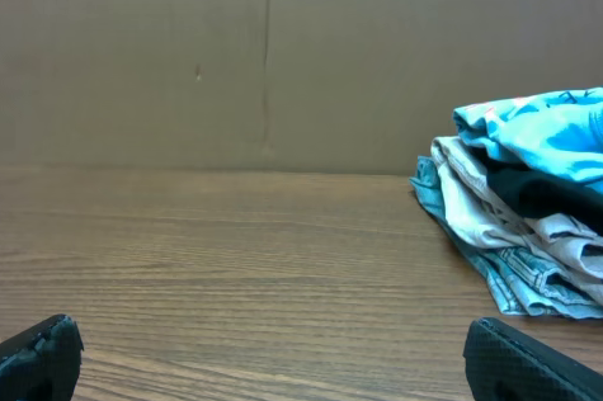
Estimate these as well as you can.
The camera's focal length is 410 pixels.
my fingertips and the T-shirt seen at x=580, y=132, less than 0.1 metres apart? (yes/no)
No.

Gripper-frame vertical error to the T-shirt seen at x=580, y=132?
0.021 metres down.

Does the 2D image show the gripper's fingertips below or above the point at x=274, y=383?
Above.

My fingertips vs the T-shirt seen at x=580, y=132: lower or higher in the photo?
Lower.

